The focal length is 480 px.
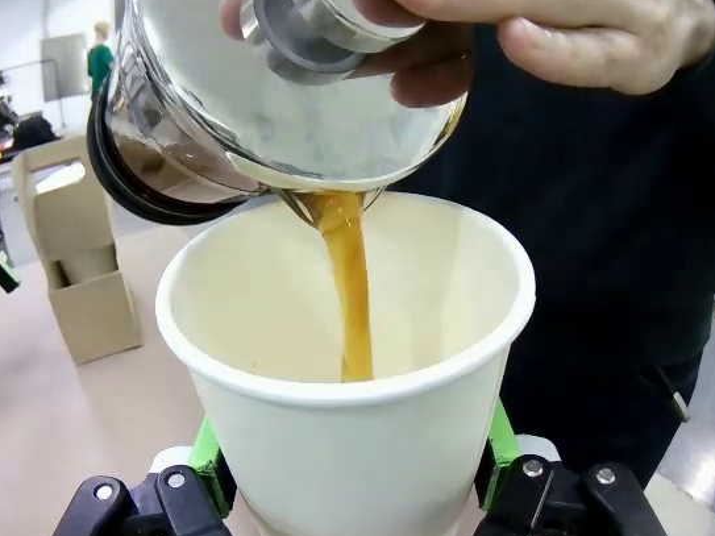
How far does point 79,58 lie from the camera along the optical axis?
5010mm

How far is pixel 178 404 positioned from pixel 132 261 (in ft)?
1.201

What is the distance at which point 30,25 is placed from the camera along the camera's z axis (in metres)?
4.398

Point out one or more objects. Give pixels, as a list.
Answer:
- cup (348, 390)
- jug (257, 100)
- drink (350, 285)

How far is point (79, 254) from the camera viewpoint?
20.39 inches

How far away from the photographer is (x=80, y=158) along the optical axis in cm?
47.0

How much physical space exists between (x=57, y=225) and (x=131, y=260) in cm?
22.0

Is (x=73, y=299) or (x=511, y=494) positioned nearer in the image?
(x=511, y=494)

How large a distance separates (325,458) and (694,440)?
1.971 m

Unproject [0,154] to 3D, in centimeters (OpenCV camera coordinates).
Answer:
(-145.2, -47.8, 154.9)

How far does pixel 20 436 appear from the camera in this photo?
348mm

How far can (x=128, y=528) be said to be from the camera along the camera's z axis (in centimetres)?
8.4

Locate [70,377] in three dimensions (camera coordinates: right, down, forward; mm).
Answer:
(-300, 114, 434)

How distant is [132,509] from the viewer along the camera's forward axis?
0.089 m

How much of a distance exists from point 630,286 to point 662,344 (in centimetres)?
5.8

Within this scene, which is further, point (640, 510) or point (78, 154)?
point (78, 154)

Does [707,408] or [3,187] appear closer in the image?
[707,408]

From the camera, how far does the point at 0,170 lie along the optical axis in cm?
143.1
